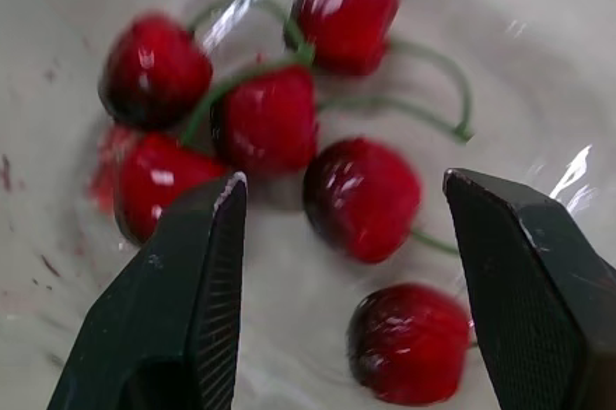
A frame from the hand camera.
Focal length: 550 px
Sliding the red cherry at 408,330 straight sideways out of the frame, which way is the longer trip, right or left?

left

Nudging the red cherry at 408,330 so it sits further from the image's vertical centre line means moving it which way, right or left?

right

